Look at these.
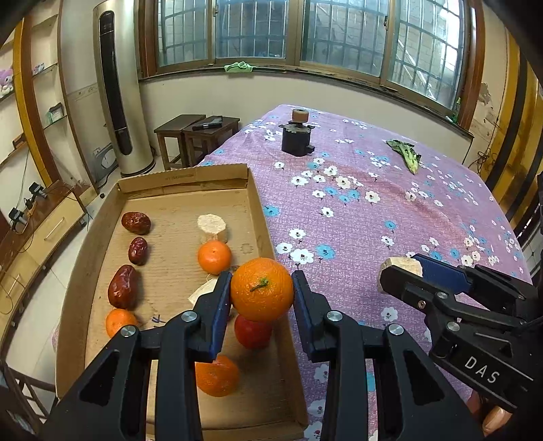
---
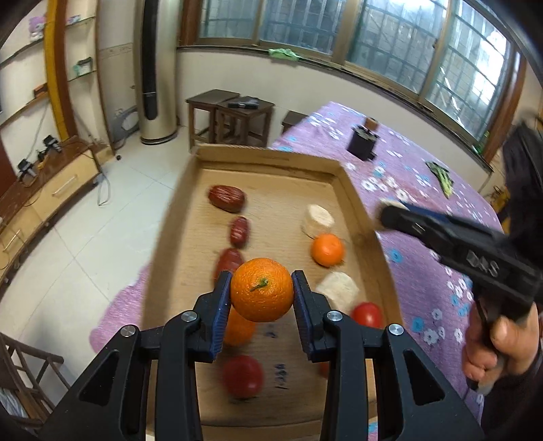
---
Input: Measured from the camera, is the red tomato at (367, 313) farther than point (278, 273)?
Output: yes
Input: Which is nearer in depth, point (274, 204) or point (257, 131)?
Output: Should be point (274, 204).
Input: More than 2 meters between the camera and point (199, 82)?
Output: no
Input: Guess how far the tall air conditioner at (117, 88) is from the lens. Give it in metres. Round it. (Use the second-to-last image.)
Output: Depth: 1.08 meters.
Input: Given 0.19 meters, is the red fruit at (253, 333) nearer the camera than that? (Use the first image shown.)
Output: yes
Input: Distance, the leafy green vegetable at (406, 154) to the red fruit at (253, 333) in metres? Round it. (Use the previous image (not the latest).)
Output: That's roughly 0.57 meters.
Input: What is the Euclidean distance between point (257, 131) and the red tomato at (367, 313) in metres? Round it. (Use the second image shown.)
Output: Close to 1.63 meters.
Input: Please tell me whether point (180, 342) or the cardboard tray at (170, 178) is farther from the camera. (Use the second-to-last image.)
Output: The cardboard tray at (170, 178), I'd say.
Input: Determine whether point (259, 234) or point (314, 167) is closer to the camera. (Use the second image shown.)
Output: I'd say point (259, 234).
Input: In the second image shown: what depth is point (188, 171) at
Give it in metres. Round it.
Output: The depth is 0.23 meters.
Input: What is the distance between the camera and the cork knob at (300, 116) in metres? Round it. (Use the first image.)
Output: It's roughly 0.37 meters from the lens.
